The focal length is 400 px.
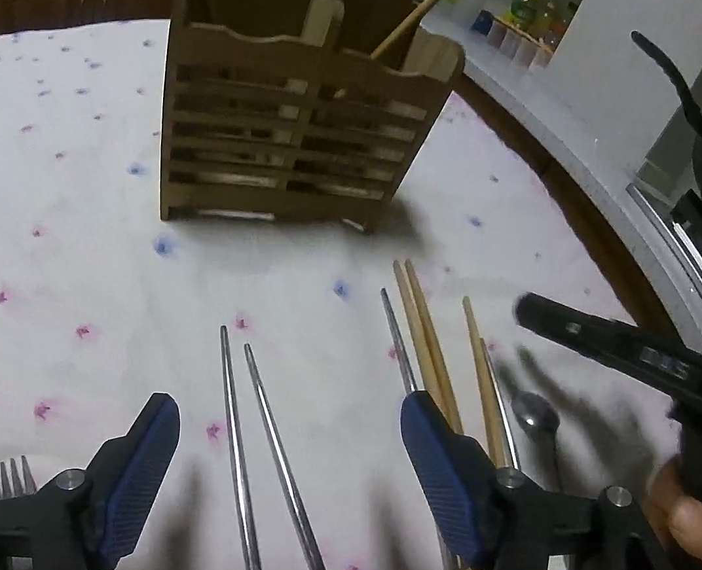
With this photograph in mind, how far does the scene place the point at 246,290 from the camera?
0.23 metres

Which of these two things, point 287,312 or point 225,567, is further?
point 287,312

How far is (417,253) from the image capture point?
12.18 inches

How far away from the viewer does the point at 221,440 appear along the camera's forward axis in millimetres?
173

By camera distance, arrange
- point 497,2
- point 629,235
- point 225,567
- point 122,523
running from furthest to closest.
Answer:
point 497,2 > point 629,235 > point 225,567 > point 122,523

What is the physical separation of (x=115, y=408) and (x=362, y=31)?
27.0cm

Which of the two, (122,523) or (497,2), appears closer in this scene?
(122,523)

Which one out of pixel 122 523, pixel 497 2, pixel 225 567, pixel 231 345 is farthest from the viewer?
pixel 497 2

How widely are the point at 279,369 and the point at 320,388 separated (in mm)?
24

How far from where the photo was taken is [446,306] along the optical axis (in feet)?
0.94

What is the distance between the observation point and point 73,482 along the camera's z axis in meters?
0.06

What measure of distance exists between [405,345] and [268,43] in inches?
7.41

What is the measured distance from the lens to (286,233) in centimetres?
27.2

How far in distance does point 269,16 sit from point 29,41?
37.6 centimetres

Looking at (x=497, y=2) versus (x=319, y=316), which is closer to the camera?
(x=319, y=316)

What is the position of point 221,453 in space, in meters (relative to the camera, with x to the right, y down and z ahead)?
(-0.058, 0.078, 0.169)

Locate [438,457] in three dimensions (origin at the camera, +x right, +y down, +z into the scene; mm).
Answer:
(22, 41, 92)

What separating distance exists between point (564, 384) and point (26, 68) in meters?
0.59

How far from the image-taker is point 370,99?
0.21m

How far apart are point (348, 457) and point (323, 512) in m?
0.03

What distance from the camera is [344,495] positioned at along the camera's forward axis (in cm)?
17.9

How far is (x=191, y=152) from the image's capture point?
0.22m

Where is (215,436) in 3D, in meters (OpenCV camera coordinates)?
(-0.062, 0.071, 0.173)
